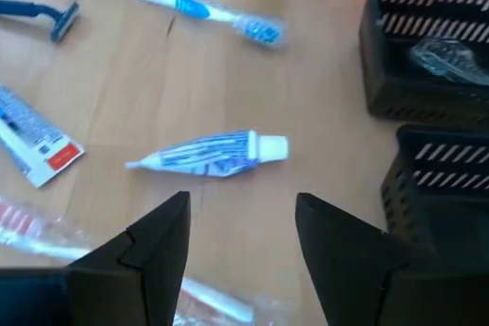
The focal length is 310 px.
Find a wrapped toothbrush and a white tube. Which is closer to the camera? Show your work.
Wrapped toothbrush: at (199, 10), depth ≈ 26.6 cm
White tube: at (207, 155), depth ≈ 18.5 cm
Comparison: 18.5 < 26.6
Answer: white tube
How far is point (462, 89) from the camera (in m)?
0.188
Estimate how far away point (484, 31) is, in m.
0.253
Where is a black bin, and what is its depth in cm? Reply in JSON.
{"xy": [447, 54], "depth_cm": 24.6}
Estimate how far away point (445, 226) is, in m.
0.185
